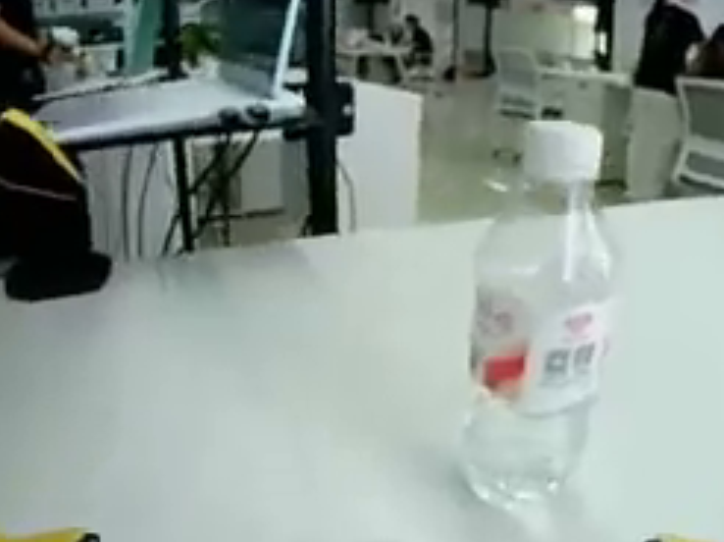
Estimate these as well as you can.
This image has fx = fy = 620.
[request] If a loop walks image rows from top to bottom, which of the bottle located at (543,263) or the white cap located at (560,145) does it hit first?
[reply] The white cap
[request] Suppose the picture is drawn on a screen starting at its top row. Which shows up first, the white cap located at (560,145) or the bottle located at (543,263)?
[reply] The white cap
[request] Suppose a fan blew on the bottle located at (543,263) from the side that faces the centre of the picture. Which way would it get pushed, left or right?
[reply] Right
